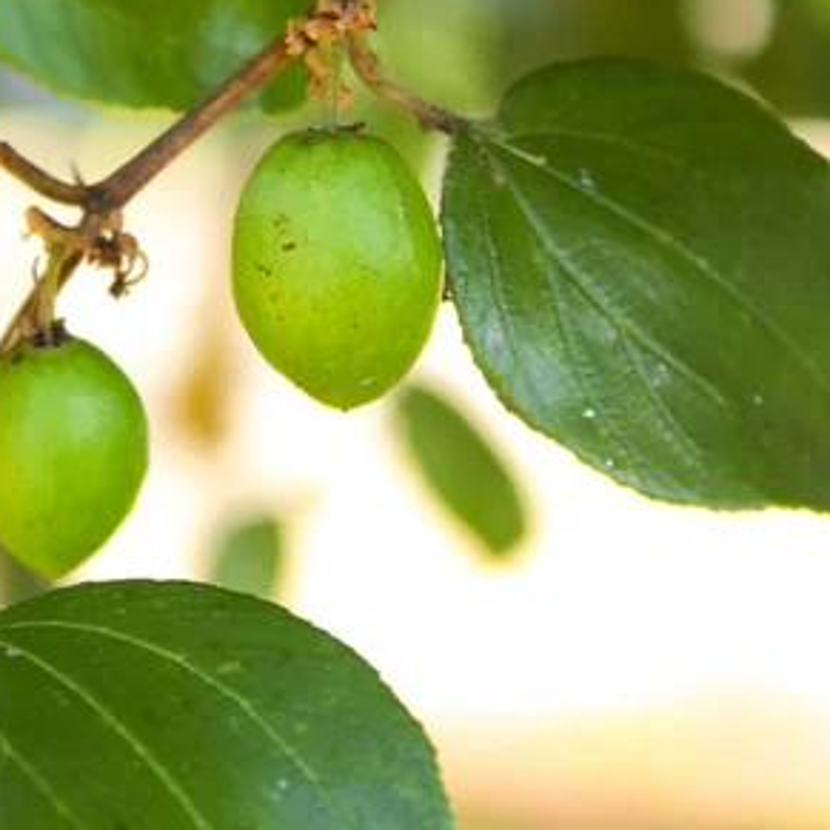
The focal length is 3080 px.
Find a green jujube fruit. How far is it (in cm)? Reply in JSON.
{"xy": [337, 266], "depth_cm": 31.8}
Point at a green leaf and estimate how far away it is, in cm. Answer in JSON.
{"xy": [683, 295], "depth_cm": 34.4}
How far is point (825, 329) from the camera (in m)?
0.35
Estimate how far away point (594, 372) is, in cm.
33.4
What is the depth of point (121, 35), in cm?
38.5
